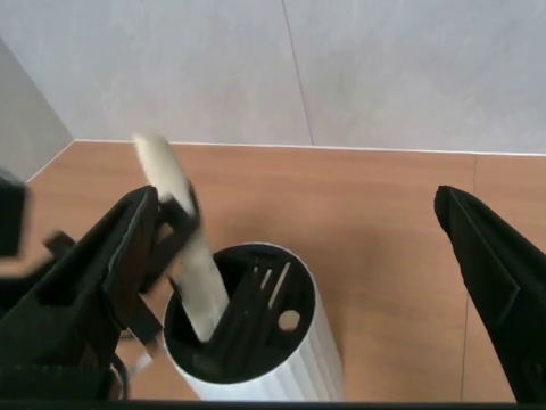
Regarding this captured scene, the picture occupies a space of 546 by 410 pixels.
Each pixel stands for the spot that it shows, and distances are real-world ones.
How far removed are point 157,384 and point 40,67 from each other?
859 mm

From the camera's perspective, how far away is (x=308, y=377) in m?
0.327

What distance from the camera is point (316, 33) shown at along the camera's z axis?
611mm

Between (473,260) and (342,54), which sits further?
(342,54)

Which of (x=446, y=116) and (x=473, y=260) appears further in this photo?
(x=446, y=116)

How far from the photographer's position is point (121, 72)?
2.766 feet

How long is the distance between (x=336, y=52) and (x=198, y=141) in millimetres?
428

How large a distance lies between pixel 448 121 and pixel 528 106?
0.376ft

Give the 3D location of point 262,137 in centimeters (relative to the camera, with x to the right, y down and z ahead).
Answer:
(-2.4, -15.1, 82.6)

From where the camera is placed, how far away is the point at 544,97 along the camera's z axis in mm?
553

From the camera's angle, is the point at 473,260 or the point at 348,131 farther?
the point at 348,131

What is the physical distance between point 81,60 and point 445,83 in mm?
793

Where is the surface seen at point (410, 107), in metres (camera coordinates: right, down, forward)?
(0.239, -0.170, 0.643)

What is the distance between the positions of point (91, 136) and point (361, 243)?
2.836 ft

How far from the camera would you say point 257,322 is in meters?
0.328

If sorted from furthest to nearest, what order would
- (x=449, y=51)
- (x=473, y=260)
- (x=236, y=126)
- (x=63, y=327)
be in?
(x=236, y=126), (x=449, y=51), (x=473, y=260), (x=63, y=327)

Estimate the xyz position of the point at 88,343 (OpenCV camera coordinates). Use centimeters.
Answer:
(-4.0, 3.0, 8.0)

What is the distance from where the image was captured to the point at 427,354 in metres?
0.453

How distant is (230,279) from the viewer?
1.254 ft

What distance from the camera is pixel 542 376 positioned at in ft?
0.254

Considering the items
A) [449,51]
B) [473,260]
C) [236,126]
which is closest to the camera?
[473,260]

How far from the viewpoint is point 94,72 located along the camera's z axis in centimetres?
87.3

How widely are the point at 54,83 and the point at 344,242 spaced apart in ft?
2.848
